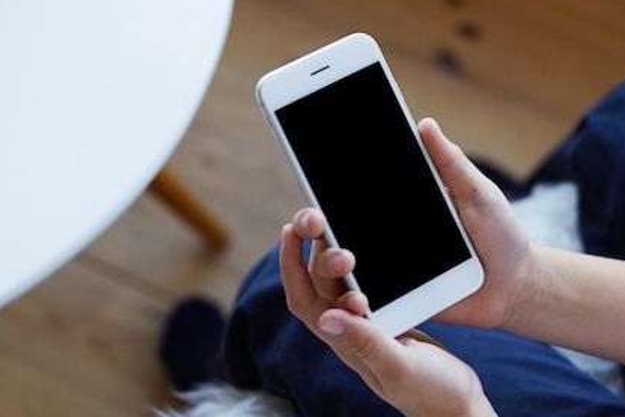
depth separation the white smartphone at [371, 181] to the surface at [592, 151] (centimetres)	15.1
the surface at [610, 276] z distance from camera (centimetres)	70.2
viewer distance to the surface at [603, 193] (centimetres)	79.7
